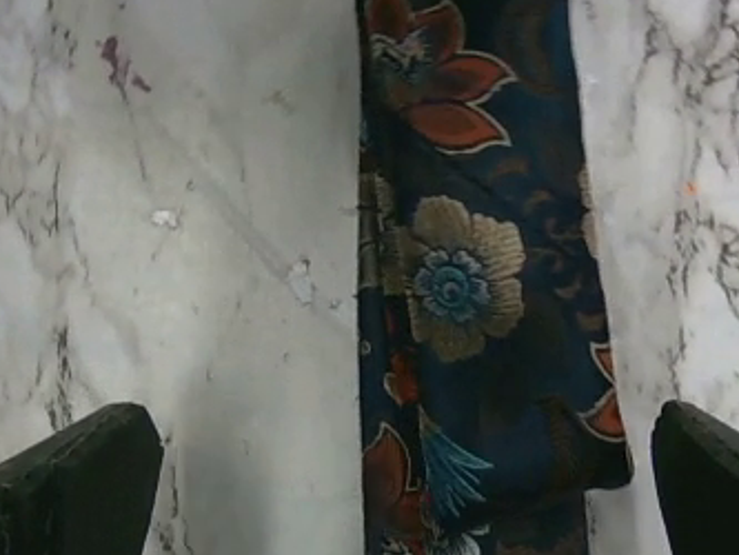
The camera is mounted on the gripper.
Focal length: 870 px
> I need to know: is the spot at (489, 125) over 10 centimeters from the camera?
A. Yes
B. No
A.
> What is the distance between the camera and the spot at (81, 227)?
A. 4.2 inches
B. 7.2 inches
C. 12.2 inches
B.
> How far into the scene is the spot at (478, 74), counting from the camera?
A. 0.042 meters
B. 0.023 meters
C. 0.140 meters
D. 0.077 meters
C.
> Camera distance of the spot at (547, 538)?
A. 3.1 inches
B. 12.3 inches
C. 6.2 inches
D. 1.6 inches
C.
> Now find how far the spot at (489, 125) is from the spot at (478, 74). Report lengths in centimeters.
0.9 centimeters
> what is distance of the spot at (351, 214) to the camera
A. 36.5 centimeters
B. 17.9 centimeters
B.
